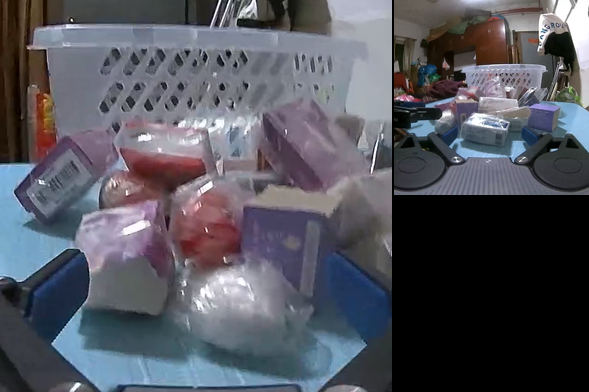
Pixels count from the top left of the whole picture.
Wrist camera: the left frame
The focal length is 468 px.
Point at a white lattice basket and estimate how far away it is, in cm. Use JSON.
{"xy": [200, 76], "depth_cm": 34.7}
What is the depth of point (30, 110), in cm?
250.4
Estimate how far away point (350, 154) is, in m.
0.261
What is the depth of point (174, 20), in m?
2.873
